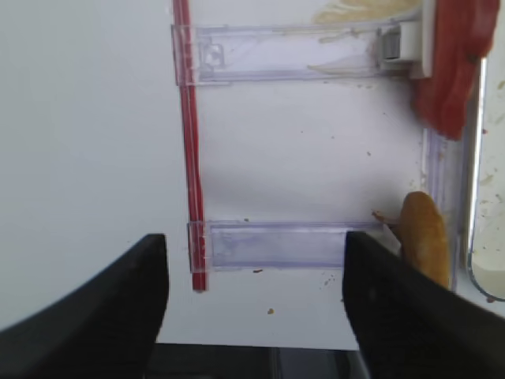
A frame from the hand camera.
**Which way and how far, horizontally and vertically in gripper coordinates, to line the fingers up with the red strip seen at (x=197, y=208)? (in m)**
The in-plane displacement from the gripper axis to the red strip seen at (x=197, y=208) amounts to 0.041 metres to the left and 0.059 metres down.

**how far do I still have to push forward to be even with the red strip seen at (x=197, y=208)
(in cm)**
Along the gripper's pointing direction, the red strip seen at (x=197, y=208) lies ahead of the fingertips by 15.3 centimetres.

